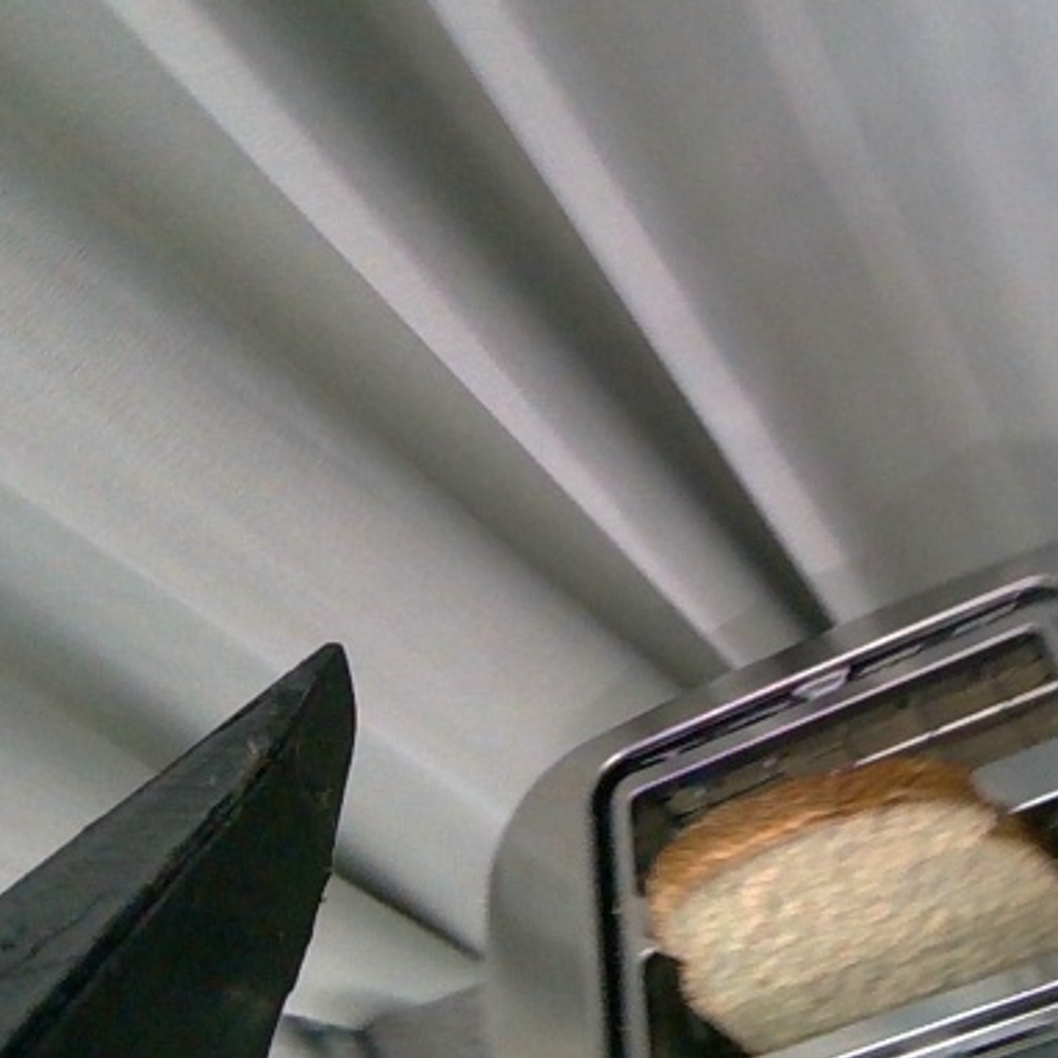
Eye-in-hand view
> Hey, how wide's the bread near (x=837, y=898)? Tell me briefly.
I'd say 0.058 metres.
> How far does the bread near (x=837, y=898) lie from the point of view of this shot? Tell me briefly.
It's 0.274 metres away.
> What is the longest measurement of the bread near (x=837, y=898)? Tell me briefly.
Approximately 0.102 metres.
